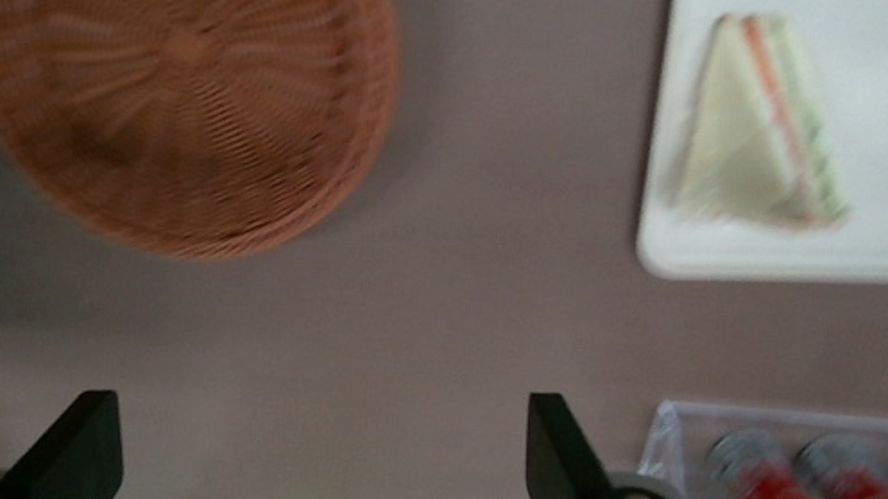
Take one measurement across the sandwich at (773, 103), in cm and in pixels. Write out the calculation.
Real size ≈ 14.5 cm
Opposite edges: (758, 222), (785, 18)
Size in the image = sqrt((785 - 758)^2 + (222 - 18)^2) = 206 px
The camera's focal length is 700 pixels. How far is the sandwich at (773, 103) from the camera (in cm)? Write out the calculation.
Distance = focal length * real size / size in the image = 700 * 14.5 / 206 = 49.3 cm
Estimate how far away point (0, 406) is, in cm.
64.1
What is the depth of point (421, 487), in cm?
64.9
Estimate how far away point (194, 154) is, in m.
0.521
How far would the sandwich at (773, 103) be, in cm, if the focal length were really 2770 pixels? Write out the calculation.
Distance = focal length * real size / size in the image = 2770 * 14.5 / 206 = 195.0 cm
